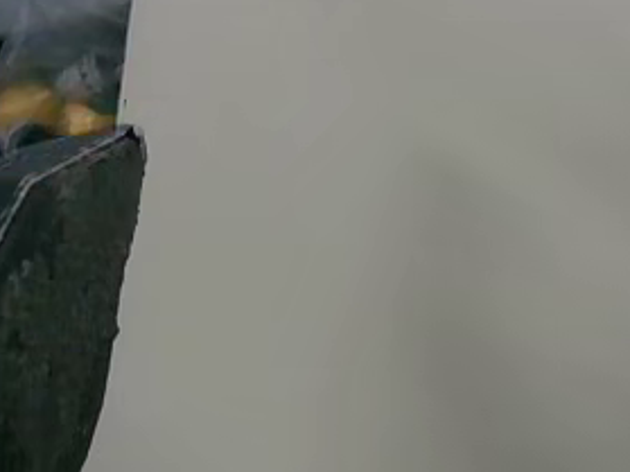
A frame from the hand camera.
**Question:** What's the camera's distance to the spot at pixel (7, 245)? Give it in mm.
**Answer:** 68 mm

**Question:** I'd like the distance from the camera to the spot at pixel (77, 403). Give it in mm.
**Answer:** 81 mm

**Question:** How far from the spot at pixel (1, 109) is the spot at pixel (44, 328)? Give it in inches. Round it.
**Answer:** 40 in

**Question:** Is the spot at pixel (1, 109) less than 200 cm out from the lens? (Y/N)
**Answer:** Y

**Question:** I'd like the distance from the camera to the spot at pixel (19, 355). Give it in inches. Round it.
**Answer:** 3 in

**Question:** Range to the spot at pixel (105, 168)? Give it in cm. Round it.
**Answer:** 9 cm

